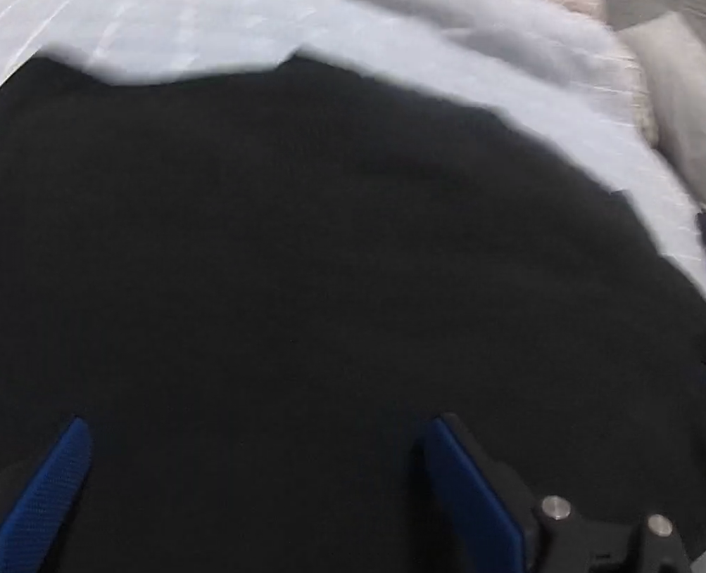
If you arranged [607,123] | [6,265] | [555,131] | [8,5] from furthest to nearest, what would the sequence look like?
[607,123] > [555,131] > [8,5] > [6,265]

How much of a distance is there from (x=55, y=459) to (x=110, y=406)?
31mm

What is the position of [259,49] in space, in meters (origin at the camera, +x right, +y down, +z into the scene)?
(-0.066, -0.192, 0.306)

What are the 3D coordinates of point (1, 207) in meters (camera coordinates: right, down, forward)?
(-0.132, -0.033, 0.124)

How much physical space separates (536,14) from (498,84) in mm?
314

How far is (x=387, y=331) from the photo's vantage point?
148 mm

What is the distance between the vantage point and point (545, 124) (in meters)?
0.452

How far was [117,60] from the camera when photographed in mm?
242

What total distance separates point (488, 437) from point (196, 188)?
0.141 m

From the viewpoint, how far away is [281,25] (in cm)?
35.4

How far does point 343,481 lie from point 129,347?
0.240ft

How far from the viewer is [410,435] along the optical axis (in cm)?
12.6

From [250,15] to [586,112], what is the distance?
1.738 ft

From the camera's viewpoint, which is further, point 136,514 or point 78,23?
point 78,23

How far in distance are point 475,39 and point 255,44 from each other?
438mm

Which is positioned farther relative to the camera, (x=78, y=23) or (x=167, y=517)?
(x=78, y=23)

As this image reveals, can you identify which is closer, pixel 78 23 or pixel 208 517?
pixel 208 517

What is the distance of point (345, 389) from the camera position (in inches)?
5.09

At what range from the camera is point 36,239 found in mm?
122

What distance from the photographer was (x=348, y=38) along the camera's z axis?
38.0cm

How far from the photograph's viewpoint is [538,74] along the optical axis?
60.7 cm

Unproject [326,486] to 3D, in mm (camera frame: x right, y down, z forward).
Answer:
(-5, 54, 109)

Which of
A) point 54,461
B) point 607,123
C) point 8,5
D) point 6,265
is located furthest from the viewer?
point 607,123
